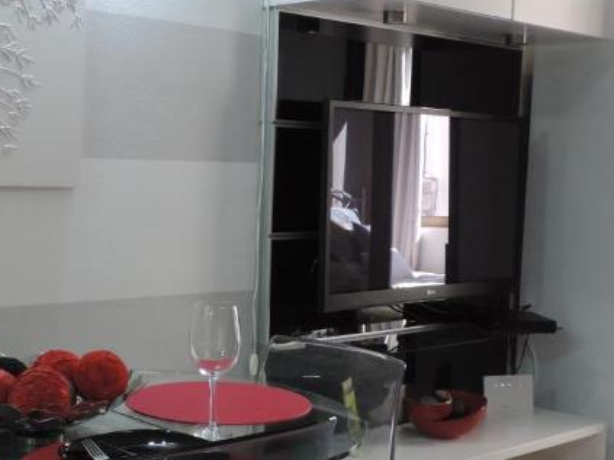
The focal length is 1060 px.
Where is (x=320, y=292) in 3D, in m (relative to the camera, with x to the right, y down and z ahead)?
(0.04, 0.19, 3.25)

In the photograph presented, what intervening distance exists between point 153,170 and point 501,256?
1466 mm

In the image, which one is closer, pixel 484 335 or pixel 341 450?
pixel 341 450

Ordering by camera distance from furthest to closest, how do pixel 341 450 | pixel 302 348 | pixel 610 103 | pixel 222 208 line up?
pixel 610 103 → pixel 222 208 → pixel 302 348 → pixel 341 450

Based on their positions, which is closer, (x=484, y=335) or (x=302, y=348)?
(x=302, y=348)

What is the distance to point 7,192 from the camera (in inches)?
106

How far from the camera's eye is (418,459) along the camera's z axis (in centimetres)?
312

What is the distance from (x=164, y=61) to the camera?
3.02 meters

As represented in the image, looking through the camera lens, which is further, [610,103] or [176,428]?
[610,103]

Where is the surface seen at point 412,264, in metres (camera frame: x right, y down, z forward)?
(0.35, 0.12, 3.57)

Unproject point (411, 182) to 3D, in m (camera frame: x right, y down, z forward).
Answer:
(0.34, -0.16, 3.52)

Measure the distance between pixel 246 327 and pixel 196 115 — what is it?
67 centimetres

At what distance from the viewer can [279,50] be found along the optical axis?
10.5 feet

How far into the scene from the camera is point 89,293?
9.47 feet

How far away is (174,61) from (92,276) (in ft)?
2.19

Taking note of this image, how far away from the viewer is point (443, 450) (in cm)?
323

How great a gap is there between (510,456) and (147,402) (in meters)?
1.60

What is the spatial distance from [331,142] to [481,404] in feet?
3.31

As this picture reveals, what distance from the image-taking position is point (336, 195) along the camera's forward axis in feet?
10.7

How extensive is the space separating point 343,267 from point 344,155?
0.35 m

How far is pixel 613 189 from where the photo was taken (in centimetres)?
384

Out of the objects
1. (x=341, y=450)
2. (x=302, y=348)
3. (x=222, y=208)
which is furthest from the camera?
(x=222, y=208)

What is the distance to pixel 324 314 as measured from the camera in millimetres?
3361
